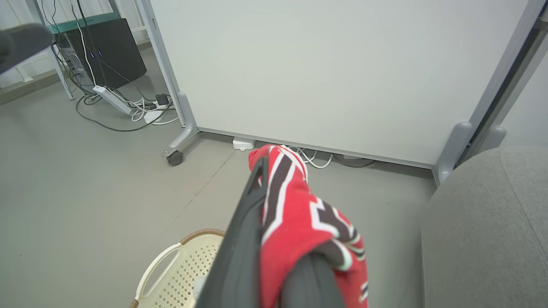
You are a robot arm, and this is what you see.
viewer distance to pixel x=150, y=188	0.772 meters
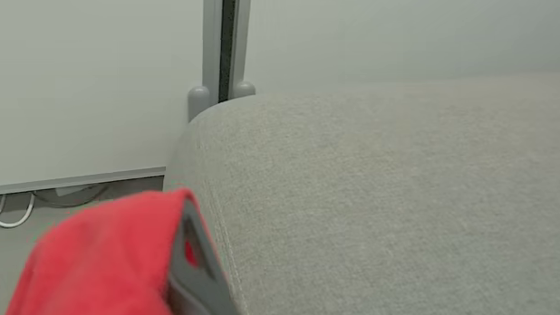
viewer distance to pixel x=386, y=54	0.863 meters
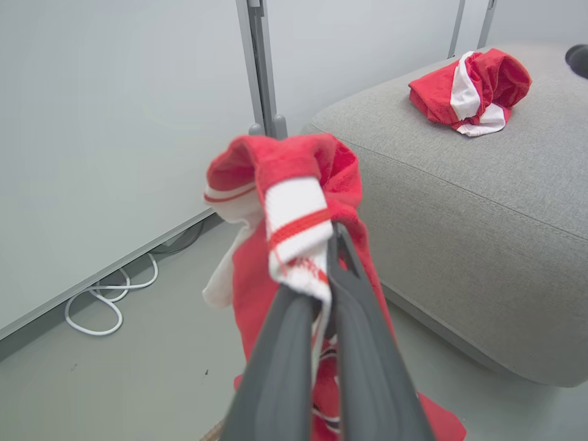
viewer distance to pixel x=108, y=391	0.545 meters
